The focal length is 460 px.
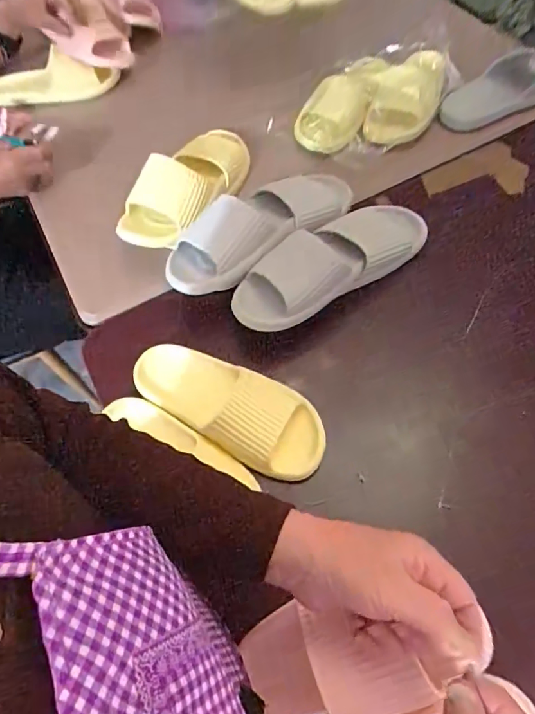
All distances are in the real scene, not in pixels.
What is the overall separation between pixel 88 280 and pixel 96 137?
30.0cm

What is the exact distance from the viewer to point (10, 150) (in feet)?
2.265

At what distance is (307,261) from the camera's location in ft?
1.862

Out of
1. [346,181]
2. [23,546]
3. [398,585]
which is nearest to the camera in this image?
[23,546]

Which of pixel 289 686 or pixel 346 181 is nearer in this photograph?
pixel 289 686

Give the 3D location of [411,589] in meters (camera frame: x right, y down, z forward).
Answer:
(0.083, 0.134, 0.265)

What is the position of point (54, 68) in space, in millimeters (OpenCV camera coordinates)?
(-394, -534, 852)

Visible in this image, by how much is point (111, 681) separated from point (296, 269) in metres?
0.469

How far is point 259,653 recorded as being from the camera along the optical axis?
41.1cm

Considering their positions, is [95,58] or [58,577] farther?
[95,58]

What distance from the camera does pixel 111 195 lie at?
1.072 meters

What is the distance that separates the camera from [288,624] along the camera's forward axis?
1.352ft

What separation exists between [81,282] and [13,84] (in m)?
0.397

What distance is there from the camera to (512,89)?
0.788 m

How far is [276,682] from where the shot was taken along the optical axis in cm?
39.9

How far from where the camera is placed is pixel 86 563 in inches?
7.74

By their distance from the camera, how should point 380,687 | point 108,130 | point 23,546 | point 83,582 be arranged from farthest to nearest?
1. point 108,130
2. point 380,687
3. point 83,582
4. point 23,546

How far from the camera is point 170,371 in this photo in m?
0.577

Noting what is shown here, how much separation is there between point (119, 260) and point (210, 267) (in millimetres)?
521

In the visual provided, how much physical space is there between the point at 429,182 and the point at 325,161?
0.181 meters

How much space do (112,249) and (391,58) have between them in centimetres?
66.8

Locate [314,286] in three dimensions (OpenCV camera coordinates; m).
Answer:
(0.058, -0.086, 0.564)
